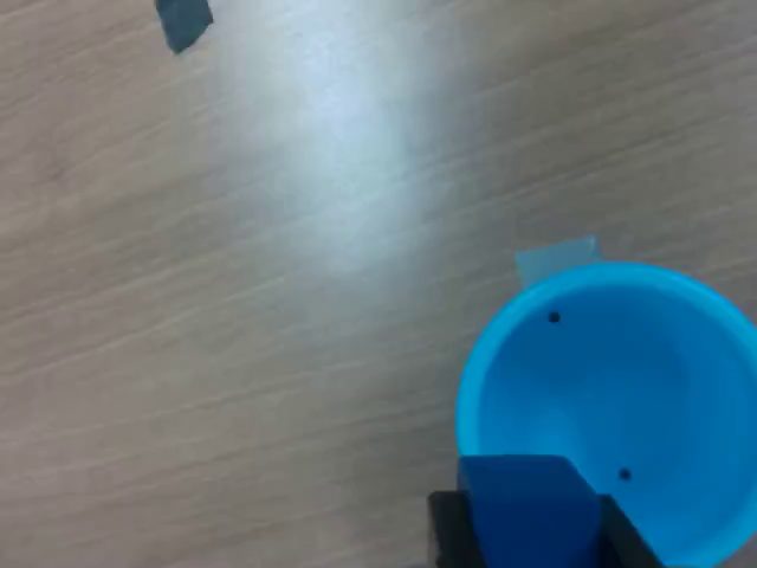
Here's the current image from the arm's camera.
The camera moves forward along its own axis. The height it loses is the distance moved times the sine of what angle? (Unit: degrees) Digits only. 81
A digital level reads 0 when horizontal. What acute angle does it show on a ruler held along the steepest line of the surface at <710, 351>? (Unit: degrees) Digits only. 85
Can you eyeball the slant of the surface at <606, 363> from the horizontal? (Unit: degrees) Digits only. 3
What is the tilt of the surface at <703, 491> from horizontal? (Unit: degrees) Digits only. 85
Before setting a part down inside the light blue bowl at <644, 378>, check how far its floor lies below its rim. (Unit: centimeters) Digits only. 6.8
